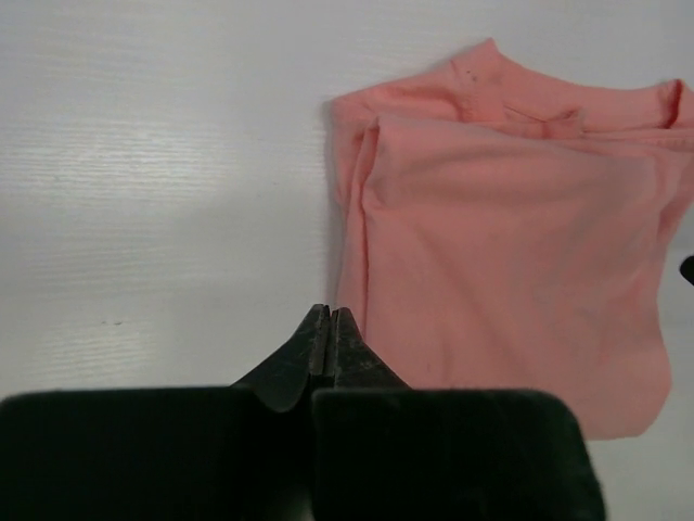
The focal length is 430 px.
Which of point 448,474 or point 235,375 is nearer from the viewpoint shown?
point 448,474

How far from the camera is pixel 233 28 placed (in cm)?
21.9

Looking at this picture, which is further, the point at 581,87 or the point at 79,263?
the point at 581,87

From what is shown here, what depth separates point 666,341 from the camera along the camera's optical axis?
13.16 inches

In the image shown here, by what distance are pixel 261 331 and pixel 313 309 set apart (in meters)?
0.117

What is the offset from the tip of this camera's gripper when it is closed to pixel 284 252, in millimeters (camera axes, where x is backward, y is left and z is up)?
(-94, 32, 24)

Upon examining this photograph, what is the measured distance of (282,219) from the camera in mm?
240

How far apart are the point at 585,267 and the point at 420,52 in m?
0.166

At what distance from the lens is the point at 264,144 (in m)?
0.231

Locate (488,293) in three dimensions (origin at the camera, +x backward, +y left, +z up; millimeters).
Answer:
(-249, -81, -16)

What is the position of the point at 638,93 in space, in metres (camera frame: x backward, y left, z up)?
(-0.290, -0.199, 0.119)

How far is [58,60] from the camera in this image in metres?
0.201

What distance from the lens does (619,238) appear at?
0.882ft

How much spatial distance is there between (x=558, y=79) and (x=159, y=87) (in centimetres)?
24.1

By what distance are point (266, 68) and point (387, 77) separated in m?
0.069

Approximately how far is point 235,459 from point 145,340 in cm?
21.9

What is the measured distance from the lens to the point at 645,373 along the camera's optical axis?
11.49 inches

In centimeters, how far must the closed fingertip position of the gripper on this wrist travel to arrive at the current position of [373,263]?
8.7

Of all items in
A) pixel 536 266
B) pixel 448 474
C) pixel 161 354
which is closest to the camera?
pixel 448 474

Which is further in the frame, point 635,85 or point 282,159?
point 635,85

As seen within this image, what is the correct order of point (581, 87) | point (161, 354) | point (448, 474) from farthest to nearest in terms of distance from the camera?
point (581, 87)
point (161, 354)
point (448, 474)

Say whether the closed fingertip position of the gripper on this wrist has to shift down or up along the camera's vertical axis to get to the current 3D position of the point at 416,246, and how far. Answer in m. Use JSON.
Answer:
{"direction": "up", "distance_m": 0.027}

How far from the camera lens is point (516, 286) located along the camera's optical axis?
0.834ft

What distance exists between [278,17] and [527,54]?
0.156 metres

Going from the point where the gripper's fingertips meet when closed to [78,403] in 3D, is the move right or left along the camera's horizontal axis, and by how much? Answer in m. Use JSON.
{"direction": "left", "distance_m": 0.016}

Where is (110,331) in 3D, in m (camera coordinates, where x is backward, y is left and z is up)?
(-0.225, 0.128, -0.035)

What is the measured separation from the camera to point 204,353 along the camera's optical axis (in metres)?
0.240
